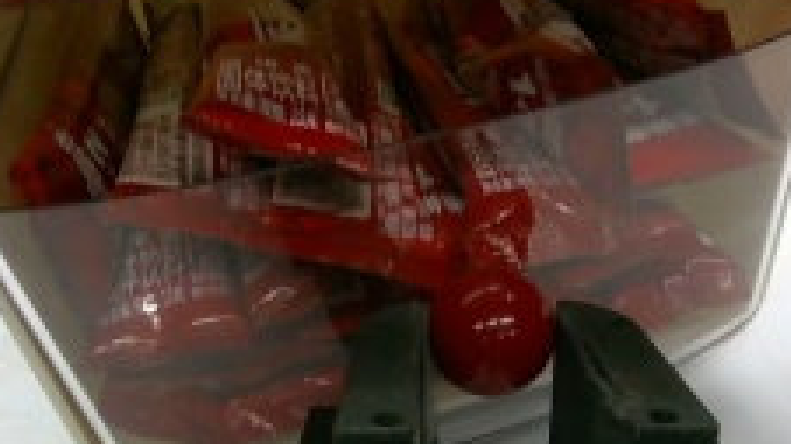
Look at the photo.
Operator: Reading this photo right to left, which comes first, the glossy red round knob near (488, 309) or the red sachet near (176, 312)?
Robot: the glossy red round knob
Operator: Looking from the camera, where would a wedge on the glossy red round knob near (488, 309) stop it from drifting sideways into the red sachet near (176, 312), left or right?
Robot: left
